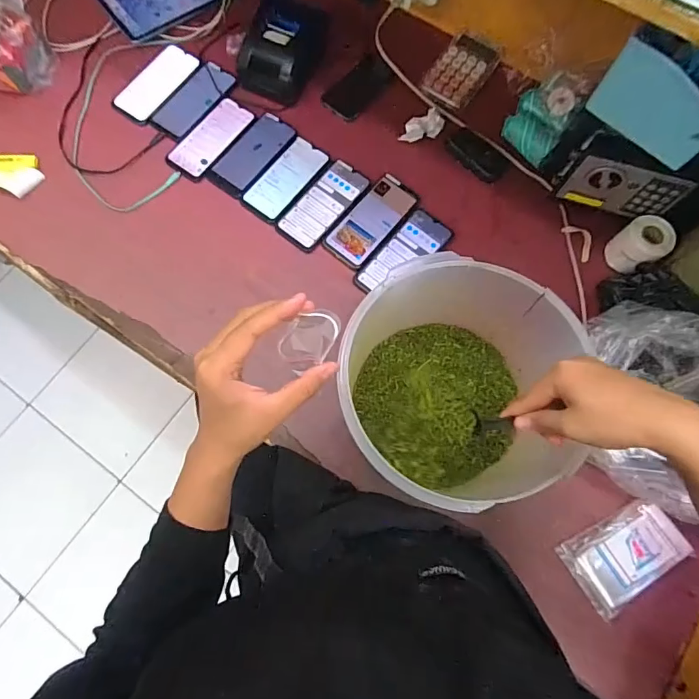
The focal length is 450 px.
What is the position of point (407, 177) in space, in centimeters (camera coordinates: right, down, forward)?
(9.6, -28.7, 76.7)

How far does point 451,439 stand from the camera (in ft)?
1.48

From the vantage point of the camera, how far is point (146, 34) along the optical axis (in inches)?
32.35

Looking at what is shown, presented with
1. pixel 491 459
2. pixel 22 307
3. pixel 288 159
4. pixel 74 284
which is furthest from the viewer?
pixel 22 307

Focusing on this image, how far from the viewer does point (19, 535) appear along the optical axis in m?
1.36

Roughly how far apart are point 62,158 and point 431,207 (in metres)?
0.63

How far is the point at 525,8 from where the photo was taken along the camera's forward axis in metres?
0.77

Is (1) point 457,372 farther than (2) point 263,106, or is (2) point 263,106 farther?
(2) point 263,106

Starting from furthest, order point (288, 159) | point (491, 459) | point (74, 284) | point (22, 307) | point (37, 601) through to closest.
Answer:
1. point (22, 307)
2. point (37, 601)
3. point (288, 159)
4. point (74, 284)
5. point (491, 459)

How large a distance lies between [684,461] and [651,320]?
35.6 cm

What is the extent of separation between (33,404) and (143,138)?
112.0 centimetres

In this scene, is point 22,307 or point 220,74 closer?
point 220,74

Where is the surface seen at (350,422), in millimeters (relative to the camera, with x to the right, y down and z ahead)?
(0, 71, 438)

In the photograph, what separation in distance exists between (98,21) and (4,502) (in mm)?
1379

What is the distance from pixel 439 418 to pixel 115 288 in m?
0.55

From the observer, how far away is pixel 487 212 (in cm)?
76.9

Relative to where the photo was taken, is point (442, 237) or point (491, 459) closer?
point (491, 459)

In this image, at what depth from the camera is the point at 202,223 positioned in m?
0.74

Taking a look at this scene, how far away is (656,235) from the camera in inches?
27.16

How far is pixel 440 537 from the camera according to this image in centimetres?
43.5

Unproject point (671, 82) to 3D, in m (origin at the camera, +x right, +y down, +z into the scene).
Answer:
(0.364, -0.302, 0.535)

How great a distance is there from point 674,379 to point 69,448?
5.239 feet

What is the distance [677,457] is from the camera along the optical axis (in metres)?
0.33
